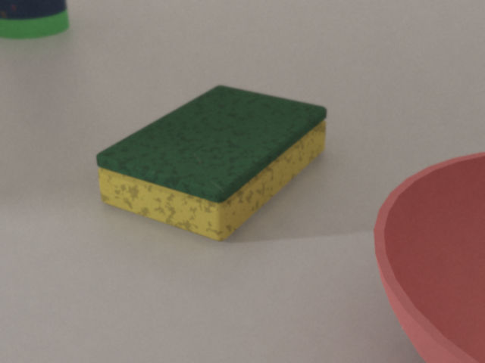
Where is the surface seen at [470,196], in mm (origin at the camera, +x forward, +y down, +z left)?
(244, 5, -83)

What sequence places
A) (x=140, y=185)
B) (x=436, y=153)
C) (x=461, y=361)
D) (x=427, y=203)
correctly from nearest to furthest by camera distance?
1. (x=461, y=361)
2. (x=427, y=203)
3. (x=140, y=185)
4. (x=436, y=153)

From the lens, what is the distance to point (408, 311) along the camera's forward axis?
16.7 centimetres

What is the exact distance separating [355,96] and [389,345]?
22.1 centimetres

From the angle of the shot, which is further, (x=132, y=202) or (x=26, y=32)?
(x=26, y=32)

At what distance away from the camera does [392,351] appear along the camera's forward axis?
0.707 feet

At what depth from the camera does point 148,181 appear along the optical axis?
0.275m

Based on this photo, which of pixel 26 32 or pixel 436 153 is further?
pixel 26 32

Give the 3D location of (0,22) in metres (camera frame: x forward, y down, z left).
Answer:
(0.517, -0.123, 0.186)

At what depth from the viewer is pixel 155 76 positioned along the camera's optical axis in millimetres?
445

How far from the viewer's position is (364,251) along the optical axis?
0.265 metres

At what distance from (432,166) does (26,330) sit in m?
0.150

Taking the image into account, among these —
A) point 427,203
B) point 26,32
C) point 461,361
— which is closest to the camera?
point 461,361

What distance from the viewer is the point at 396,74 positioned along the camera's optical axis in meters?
0.446

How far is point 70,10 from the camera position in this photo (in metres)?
0.595

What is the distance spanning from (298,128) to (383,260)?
13.1cm

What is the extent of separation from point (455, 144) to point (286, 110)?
94mm

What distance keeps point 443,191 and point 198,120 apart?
12.6cm

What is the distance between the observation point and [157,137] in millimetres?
301

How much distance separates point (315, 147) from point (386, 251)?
138mm

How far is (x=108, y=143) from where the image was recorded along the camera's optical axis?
35.4cm

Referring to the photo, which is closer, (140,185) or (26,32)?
(140,185)

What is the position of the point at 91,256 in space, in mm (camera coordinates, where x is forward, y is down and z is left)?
(263, 30, 59)
